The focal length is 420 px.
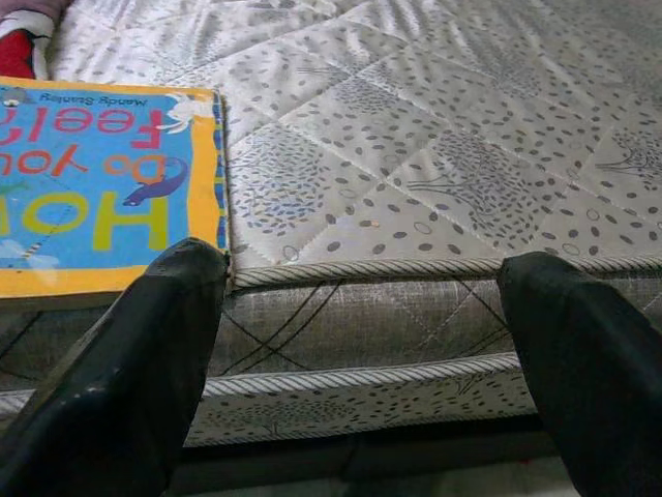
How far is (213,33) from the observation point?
0.401 meters

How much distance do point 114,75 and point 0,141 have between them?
0.388 ft

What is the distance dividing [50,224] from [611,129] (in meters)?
0.424

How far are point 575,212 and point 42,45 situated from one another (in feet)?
1.388

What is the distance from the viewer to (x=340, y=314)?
23.7cm

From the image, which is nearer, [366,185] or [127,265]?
[127,265]

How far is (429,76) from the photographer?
15.24 inches

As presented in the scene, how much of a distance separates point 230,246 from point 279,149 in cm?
9.5

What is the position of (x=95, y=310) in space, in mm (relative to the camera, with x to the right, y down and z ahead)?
(-119, 33, 211)

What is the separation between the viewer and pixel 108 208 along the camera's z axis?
234 mm

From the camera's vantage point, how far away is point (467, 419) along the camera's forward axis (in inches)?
15.44

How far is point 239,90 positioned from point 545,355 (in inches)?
12.68

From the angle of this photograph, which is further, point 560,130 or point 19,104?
point 560,130

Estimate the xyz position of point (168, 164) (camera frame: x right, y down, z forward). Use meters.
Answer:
(-0.105, -0.051, 0.267)

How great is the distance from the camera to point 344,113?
13.20 inches

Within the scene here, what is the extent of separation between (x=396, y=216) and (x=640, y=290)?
16.2cm

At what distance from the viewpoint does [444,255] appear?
9.97 inches

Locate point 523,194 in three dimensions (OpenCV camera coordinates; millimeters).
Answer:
(135, -35, 296)

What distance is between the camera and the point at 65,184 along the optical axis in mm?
240

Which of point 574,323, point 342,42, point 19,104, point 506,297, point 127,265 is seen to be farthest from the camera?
point 342,42

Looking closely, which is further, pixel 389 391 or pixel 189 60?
pixel 189 60

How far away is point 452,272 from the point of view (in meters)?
0.245

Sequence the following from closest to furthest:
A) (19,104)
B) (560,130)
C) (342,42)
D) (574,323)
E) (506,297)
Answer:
(574,323) < (506,297) < (19,104) < (560,130) < (342,42)
